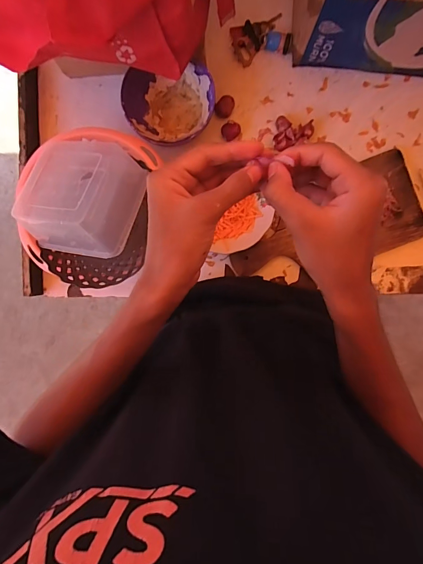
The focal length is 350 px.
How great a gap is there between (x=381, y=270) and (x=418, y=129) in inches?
10.37

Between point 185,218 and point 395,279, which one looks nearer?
point 185,218

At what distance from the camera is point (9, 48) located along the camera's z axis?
444 mm

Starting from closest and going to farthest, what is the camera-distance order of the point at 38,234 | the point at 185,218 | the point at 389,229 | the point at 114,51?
the point at 185,218 → the point at 114,51 → the point at 38,234 → the point at 389,229

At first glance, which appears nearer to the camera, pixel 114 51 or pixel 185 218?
pixel 185 218

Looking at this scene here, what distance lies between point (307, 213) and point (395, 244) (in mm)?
455

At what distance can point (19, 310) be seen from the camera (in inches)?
55.07

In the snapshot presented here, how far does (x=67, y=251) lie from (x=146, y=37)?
0.337 metres

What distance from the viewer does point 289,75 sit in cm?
63.0

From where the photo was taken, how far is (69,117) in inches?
25.43

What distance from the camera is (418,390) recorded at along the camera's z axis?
1379mm

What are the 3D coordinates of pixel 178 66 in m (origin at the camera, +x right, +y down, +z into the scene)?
(-0.050, -0.327, 0.526)

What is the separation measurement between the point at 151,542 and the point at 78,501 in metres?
0.048

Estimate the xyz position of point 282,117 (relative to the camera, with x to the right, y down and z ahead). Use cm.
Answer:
(12.6, -29.1, 61.6)

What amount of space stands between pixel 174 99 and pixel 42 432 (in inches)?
22.19

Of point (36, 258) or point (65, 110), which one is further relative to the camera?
point (65, 110)

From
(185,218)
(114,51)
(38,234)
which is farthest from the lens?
(38,234)

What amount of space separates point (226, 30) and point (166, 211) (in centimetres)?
54.4

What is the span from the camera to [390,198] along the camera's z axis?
0.619m

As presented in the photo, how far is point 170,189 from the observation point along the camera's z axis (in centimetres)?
25.9

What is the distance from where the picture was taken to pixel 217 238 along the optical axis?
624mm

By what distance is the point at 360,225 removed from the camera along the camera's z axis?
244mm

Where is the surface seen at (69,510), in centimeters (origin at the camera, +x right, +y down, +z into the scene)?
(-7.1, 11.4, 17.3)
